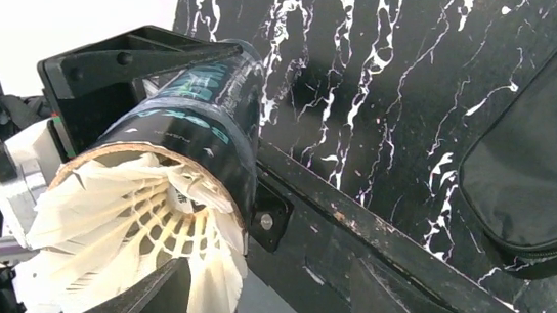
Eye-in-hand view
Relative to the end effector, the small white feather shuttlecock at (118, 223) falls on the left.
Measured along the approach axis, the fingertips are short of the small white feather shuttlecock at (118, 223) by 1 centimeter.
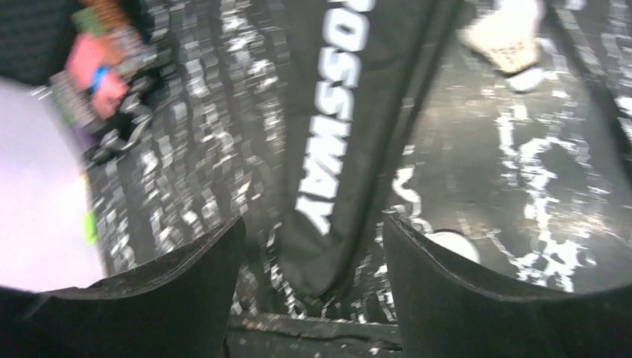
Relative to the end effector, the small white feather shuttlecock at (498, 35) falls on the right.
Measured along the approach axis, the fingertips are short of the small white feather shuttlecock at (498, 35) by 24 centimeters.
